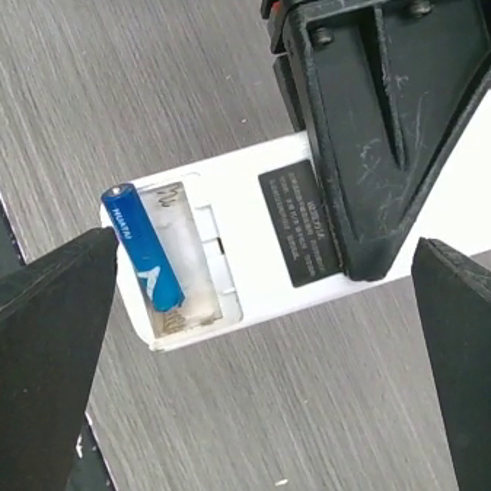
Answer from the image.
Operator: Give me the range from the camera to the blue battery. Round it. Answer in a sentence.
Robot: It's 0.16 metres away.
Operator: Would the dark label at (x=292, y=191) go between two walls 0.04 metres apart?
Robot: yep
